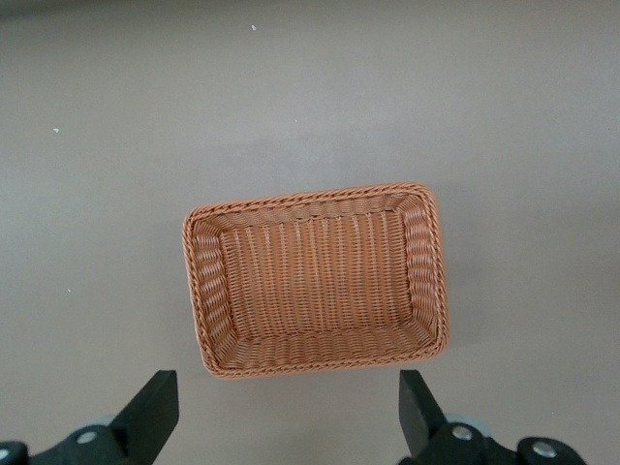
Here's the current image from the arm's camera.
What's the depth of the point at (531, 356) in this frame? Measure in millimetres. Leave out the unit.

570

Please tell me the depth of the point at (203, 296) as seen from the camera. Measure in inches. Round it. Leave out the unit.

21

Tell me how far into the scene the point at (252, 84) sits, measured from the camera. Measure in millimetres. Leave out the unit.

551

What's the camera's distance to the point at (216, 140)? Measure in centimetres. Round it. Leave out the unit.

56

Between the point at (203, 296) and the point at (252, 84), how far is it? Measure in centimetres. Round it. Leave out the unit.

31

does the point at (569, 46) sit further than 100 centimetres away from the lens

No

